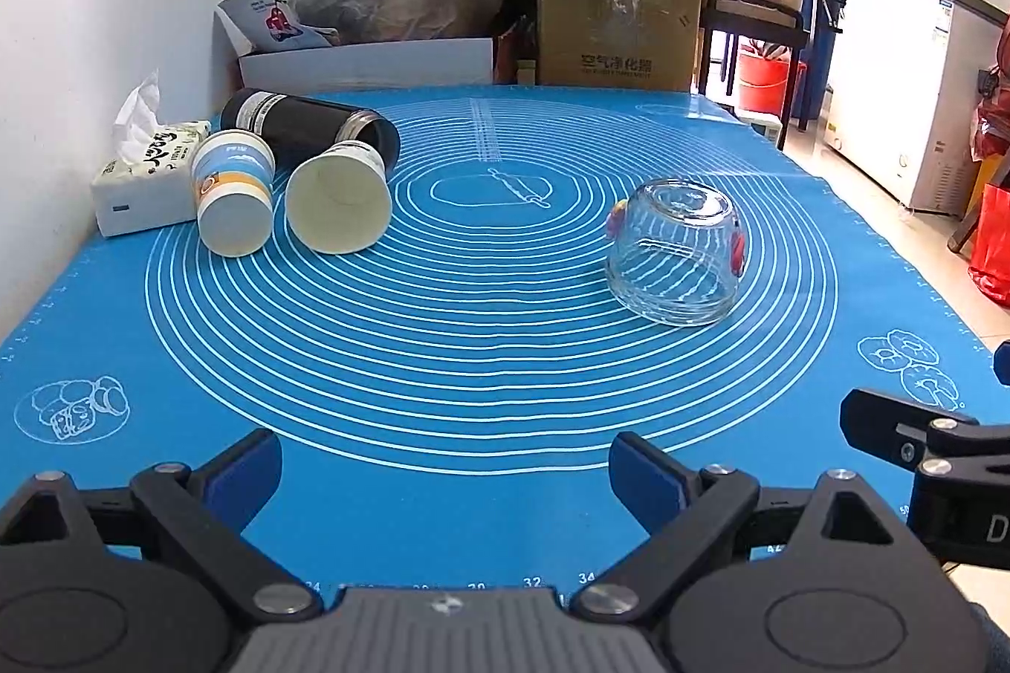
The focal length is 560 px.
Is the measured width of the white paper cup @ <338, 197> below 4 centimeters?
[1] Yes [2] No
[2] No

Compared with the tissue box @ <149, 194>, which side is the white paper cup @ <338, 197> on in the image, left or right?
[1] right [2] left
[1] right

